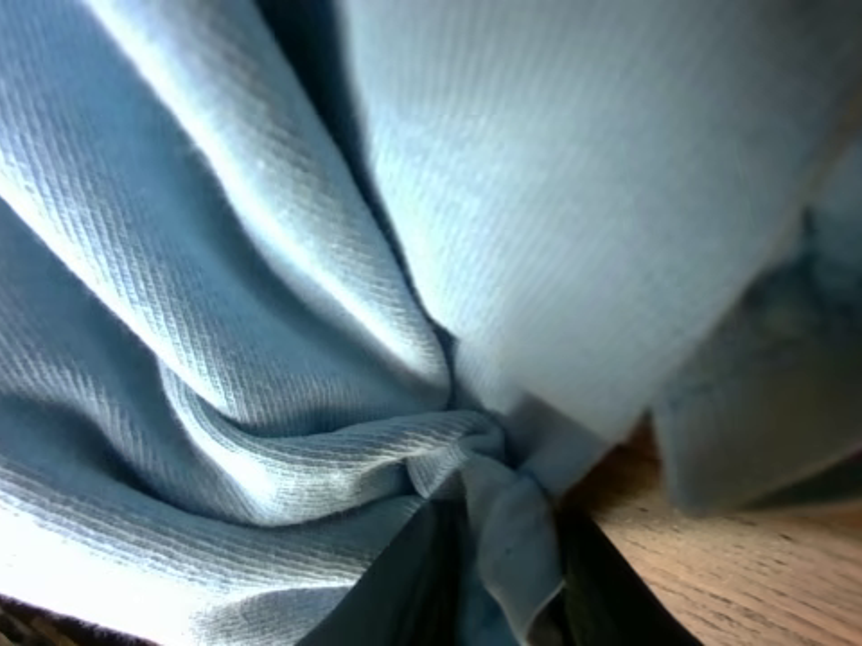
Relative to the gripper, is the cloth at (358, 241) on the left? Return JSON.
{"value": true}
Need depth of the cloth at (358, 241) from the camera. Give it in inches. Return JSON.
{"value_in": 2.8}
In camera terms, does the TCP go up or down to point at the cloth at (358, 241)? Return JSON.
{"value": "up"}
